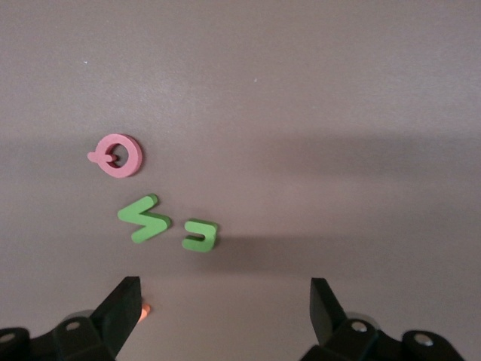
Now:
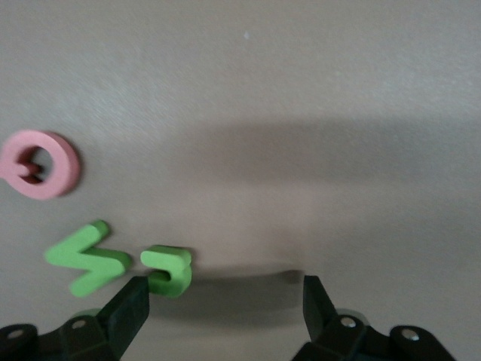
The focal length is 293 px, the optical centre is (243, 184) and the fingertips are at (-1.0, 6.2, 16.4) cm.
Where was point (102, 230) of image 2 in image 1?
[155, 201]
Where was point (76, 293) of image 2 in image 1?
[135, 240]
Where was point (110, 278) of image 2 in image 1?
[157, 232]
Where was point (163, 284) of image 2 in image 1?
[198, 243]
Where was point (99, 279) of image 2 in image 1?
[151, 232]
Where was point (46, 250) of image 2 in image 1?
[118, 211]
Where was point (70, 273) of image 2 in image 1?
[132, 227]
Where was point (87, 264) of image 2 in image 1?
[144, 222]
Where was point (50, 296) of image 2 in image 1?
[117, 242]
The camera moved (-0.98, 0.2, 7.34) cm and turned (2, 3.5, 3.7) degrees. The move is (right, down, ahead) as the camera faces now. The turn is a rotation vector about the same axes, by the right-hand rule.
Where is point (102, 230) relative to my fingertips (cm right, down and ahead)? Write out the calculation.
Same point in image 1: (155, 201)
Lens distortion: small
Without the rotation = (155, 201) rotated by (-2, -3.5, -3.7) degrees = (136, 218)
Disparity in x = 136 - 102 = 34 px
Pixels from centre = 136 - 243 = -107 px
Depth = (focal length * move right - pixels from centre * move ahead) / disparity = (293 * (-0.98) - (-107) * 7.34) / 34 = (-287.14 - (-785.38)) / 34 = 498.24 / 34 = 14.7 cm
Right of the camera = (x - centre x) * depth / focal length = (102 - 243) * 14.7 / 293 = -7.1 cm
Down from the camera = (y - centre y) * depth / focal length = (230 - 184) * 14.7 / 293 = 2.3 cm
Offset = (right, down, depth) - fingertips = (-7.1, 2.3, 14.7) - (-1.0, 6.2, 16.4) = (-6.1, -3.9, -1.7) cm
If I closed now, would that point be between the fingertips? no
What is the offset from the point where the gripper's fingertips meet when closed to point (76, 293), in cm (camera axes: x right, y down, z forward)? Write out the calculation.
Same point in image 1: (135, 240)
Lens distortion: small
Without the rotation = (135, 240) rotated by (-2, -3.5, -3.7) degrees = (118, 260)
Disparity in x = 118 - 76 = 42 px
Pixels from centre = 118 - 243 = -125 px
Depth = (focal length * move right - pixels from centre * move ahead) / disparity = (293 * (-0.98) - (-125) * 7.34) / 42 = (-287.14 - (-917.5)) / 42 = 630.36 / 42 = 15.0 cm
Right of the camera ~ -8.7 cm
Down from the camera ~ 5.7 cm
Offset = (right, down, depth) - fingertips = (-8.7, 5.7, 15.0) - (-1.0, 6.2, 16.4) = (-7.7, -0.5, -1.4) cm
If I closed now, would that point be between the fingertips? no
